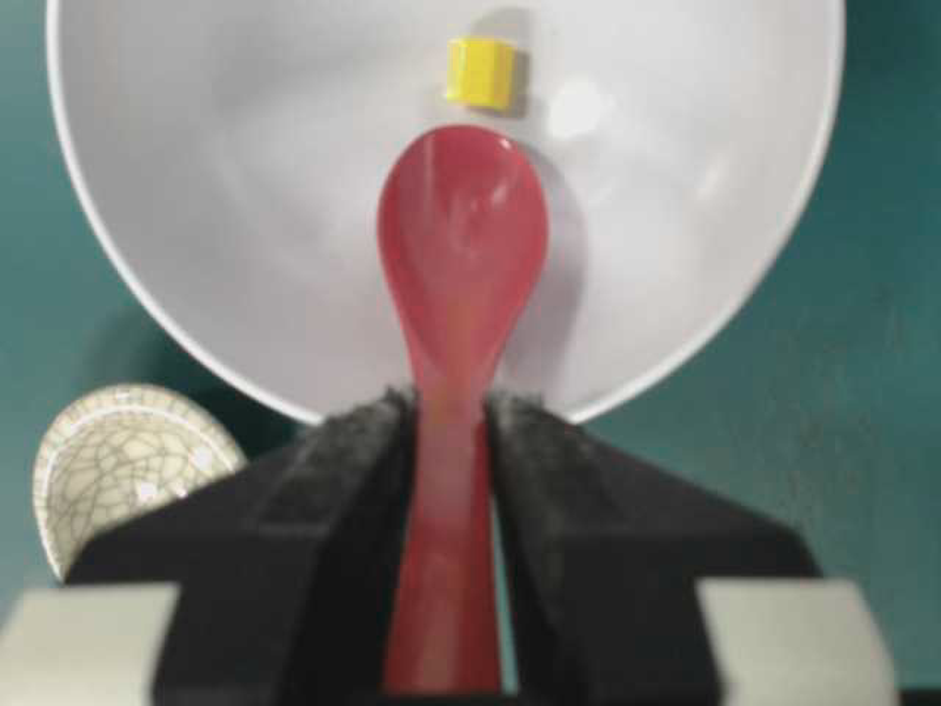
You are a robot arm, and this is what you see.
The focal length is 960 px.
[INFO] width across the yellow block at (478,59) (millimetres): 15
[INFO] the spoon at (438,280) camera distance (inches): 7
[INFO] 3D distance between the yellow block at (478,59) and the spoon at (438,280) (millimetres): 61
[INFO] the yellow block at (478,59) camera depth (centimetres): 22
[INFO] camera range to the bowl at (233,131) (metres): 0.22
